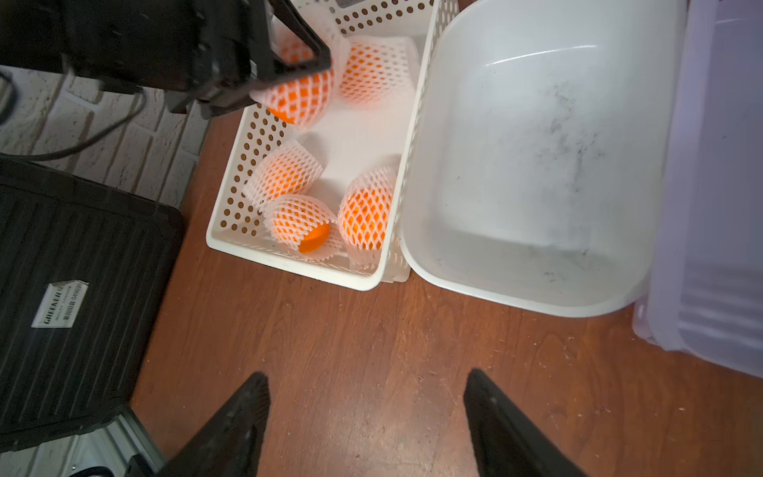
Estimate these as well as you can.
Q: I need the distance between the fingertips and the white basket at column 351, row 151.
A: 30.0 centimeters.
